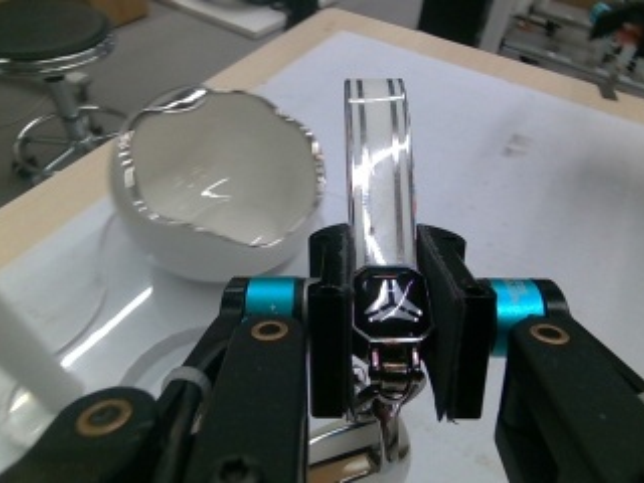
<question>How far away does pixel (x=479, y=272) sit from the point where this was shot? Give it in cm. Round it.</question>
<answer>35 cm from the camera.</answer>
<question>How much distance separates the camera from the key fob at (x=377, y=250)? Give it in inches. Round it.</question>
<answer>It's 4 in away.</answer>
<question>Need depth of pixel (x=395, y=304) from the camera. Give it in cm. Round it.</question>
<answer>Looks like 9 cm.</answer>
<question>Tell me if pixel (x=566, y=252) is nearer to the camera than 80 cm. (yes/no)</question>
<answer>yes</answer>
